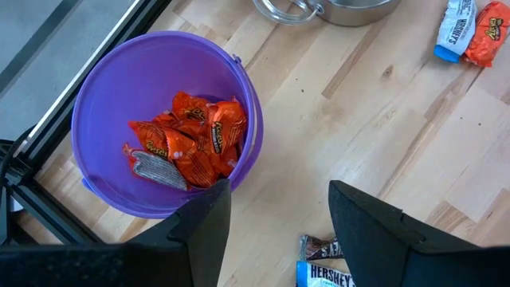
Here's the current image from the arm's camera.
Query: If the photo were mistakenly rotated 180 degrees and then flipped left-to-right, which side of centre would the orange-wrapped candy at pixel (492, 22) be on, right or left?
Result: right
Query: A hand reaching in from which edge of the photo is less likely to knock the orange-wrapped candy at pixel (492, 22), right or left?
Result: left
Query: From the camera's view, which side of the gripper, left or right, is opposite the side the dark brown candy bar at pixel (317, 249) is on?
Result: left
